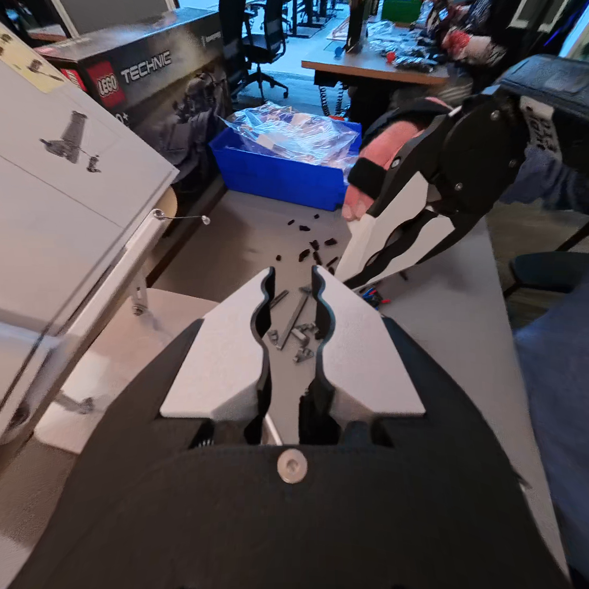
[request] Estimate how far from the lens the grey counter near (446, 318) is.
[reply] 39.5 cm
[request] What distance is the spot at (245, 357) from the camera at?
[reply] 7.8 cm
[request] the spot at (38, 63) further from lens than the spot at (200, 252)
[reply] no
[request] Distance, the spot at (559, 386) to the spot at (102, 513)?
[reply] 42.4 cm
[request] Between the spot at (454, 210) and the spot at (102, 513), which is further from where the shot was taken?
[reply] the spot at (454, 210)
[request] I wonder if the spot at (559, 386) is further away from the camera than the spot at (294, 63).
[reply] no
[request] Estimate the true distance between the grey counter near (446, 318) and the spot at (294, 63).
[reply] 475.0 cm
